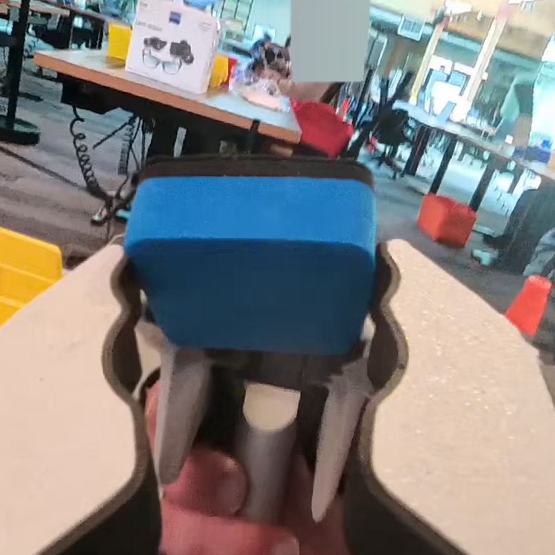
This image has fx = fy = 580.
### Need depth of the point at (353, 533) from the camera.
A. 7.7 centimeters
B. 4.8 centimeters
A. 7.7 centimeters

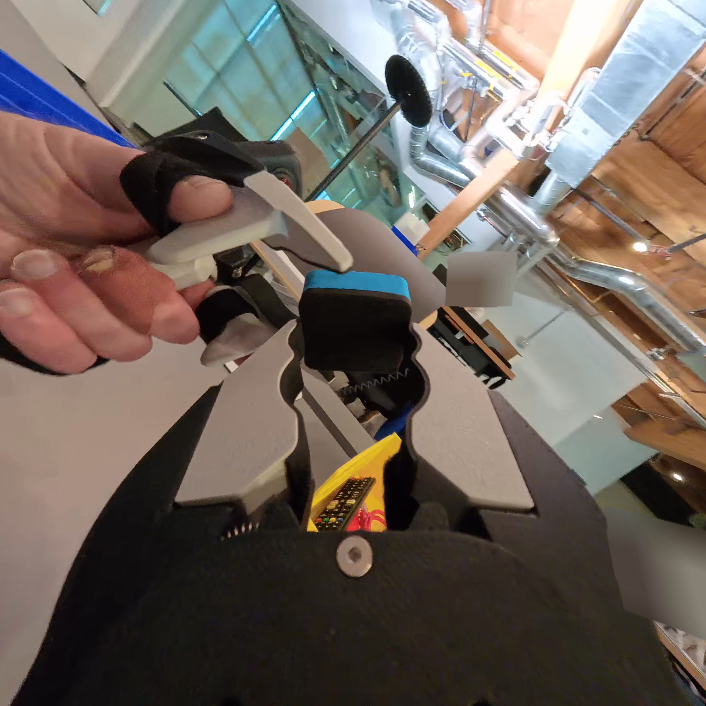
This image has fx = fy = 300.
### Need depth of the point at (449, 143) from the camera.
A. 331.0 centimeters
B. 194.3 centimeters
A. 331.0 centimeters

